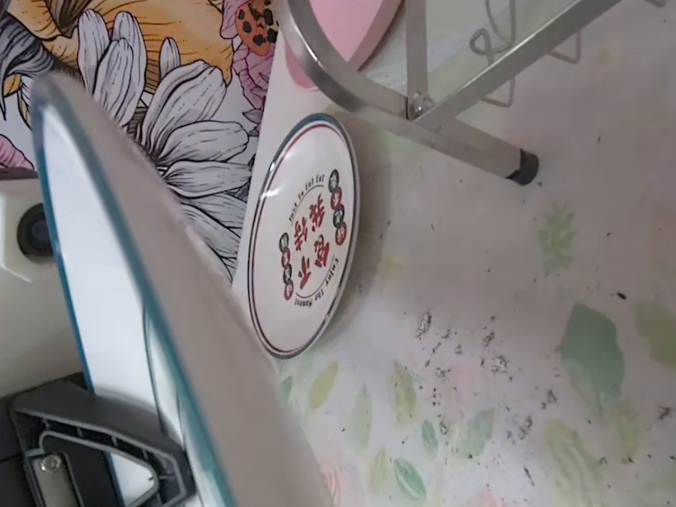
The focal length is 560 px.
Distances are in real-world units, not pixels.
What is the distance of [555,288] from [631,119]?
79mm

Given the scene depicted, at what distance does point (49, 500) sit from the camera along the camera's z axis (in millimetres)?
189

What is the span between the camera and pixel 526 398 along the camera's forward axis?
11.01 inches

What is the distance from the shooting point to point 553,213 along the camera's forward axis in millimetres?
289

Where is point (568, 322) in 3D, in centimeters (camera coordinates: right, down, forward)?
(11.3, 3.3, 26.8)

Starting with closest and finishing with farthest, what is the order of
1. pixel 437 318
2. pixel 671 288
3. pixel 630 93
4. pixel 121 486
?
pixel 121 486
pixel 671 288
pixel 630 93
pixel 437 318

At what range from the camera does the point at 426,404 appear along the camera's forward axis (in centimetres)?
34.2

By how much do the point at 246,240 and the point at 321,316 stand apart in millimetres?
222

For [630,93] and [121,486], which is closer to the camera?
[121,486]

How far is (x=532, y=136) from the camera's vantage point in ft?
1.024

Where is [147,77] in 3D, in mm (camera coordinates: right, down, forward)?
(-214, -178, 662)

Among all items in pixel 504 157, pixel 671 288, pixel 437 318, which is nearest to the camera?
pixel 671 288

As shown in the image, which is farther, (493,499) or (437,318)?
(437,318)

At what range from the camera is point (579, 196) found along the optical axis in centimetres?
27.8

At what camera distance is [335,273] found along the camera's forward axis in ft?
1.474

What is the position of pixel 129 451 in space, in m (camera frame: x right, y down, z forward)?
(-0.068, 0.061, 0.174)

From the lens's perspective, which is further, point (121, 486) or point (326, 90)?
point (326, 90)

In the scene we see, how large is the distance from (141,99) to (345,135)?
318 mm

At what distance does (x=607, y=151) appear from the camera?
0.887 ft

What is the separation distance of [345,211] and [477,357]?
0.617 feet

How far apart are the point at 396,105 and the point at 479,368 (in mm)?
143

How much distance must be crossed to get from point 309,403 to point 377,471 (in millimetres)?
113

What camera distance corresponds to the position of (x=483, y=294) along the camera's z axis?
1.048 ft
